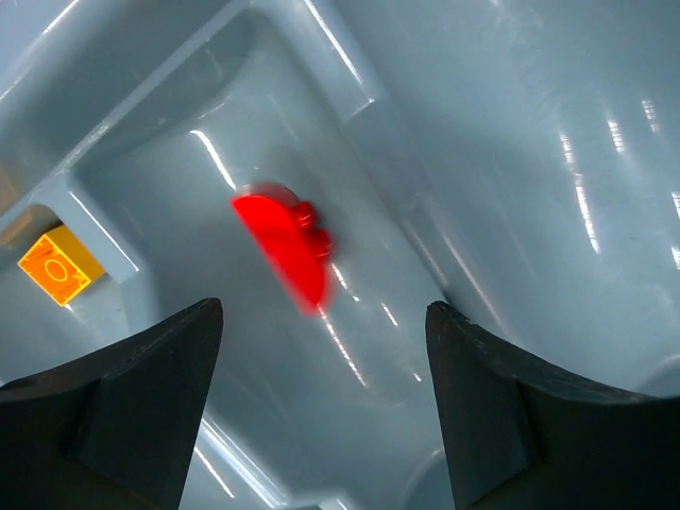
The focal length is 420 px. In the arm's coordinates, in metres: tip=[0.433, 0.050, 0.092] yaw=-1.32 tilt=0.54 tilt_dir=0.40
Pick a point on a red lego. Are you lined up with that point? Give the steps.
Red lego: pixel (285, 242)
Going straight down, the gripper lands at: (335, 257)
Error right in the image ~ -0.021 m
Error up in the image ~ 0.011 m
Image right, in the arm's axes = (cos(yaw), sin(yaw)) = (cos(-1.32), sin(-1.32)) = (0.248, -0.969)
Image up, in the arm's axes = (-sin(yaw), cos(yaw)) = (0.969, 0.248)
Move = error right * image right + error up * image up = -0.021 * (0.248, -0.969) + 0.011 * (0.969, 0.248) = (0.005, 0.023) m
Goal = tip + move = (0.433, 0.050) + (0.005, 0.023) = (0.438, 0.073) m
Distance to move = sqrt(0.005**2 + 0.023**2) = 0.024 m
Lined up (within 0.02 m)? 0.024 >= 0.02, so no
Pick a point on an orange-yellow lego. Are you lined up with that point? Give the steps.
Orange-yellow lego: pixel (58, 266)
Going straight down, the gripper lands at: (335, 257)
Error right in the image ~ -0.142 m
Error up in the image ~ -0.009 m
Image right, in the arm's axes = (cos(yaw), sin(yaw)) = (cos(-1.32), sin(-1.32)) = (0.248, -0.969)
Image up, in the arm's axes = (-sin(yaw), cos(yaw)) = (0.969, 0.248)
Move = error right * image right + error up * image up = -0.142 * (0.248, -0.969) + (-0.009) * (0.969, 0.248) = (-0.044, 0.135) m
Goal = tip + move = (0.433, 0.050) + (-0.044, 0.135) = (0.389, 0.185) m
Distance to move = sqrt((-0.044)**2 + 0.135**2) = 0.142 m
Lined up (within 0.02 m)? 0.142 >= 0.02, so no
